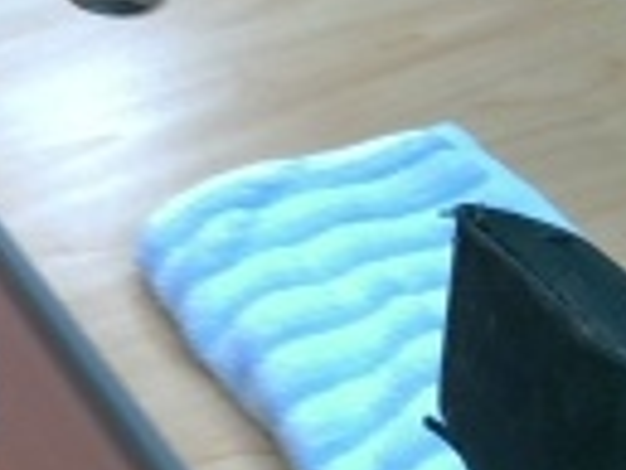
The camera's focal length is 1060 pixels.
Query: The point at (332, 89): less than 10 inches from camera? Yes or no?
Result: no
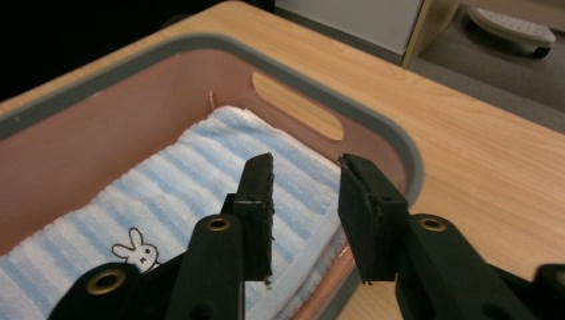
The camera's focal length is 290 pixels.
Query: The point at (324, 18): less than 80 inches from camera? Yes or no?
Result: yes
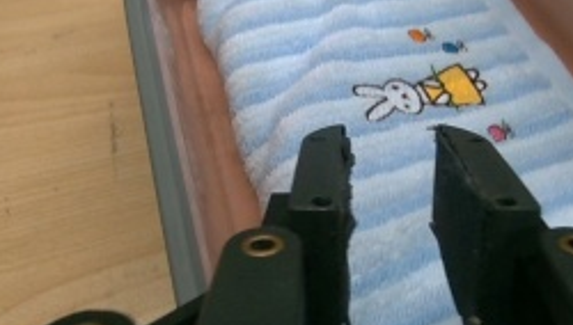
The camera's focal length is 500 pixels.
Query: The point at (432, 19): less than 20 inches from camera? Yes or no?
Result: yes
